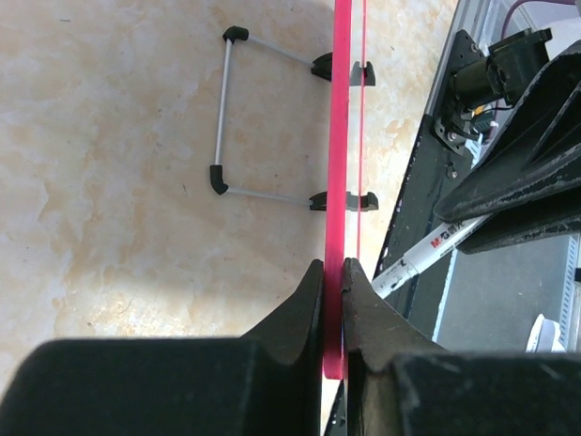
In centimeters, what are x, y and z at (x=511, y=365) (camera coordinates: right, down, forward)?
(2.1, 1.4, 3.6)

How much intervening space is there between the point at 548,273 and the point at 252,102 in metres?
0.63

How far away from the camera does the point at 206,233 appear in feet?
1.16

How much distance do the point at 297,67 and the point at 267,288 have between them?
0.744 ft

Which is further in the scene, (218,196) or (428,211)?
(428,211)

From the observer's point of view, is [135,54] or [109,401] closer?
[109,401]

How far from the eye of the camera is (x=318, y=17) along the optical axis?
44.4cm

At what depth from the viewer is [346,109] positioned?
0.14 meters

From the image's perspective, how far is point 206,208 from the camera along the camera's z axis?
14.02 inches

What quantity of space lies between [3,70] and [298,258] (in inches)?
10.48

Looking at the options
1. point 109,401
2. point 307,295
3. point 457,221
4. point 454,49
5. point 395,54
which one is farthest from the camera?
point 454,49

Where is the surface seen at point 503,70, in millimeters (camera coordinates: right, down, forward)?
(264, -182, 474)

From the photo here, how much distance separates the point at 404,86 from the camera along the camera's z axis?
1.701 feet

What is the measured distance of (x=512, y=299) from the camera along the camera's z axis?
61.1cm

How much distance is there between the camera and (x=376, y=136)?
48.1 centimetres

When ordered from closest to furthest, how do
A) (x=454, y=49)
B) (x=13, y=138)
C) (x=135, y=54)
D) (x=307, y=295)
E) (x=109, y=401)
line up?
(x=109, y=401) < (x=307, y=295) < (x=13, y=138) < (x=135, y=54) < (x=454, y=49)

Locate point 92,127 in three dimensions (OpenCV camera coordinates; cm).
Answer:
(-14.4, -6.7, 31.4)

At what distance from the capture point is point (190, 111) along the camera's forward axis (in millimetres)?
355

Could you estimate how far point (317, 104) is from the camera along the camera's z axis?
1.419 feet

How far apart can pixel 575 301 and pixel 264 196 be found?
0.71 meters

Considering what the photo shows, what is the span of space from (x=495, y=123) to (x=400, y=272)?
1.898 ft

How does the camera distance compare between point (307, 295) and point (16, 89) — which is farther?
point (16, 89)

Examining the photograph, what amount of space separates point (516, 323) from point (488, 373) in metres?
0.69
